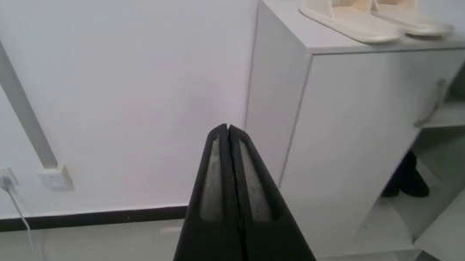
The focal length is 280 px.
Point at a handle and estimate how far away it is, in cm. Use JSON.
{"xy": [442, 90], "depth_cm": 41.5}
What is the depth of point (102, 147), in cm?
75.8
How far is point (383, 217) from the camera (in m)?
0.853
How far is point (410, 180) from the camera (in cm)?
69.0
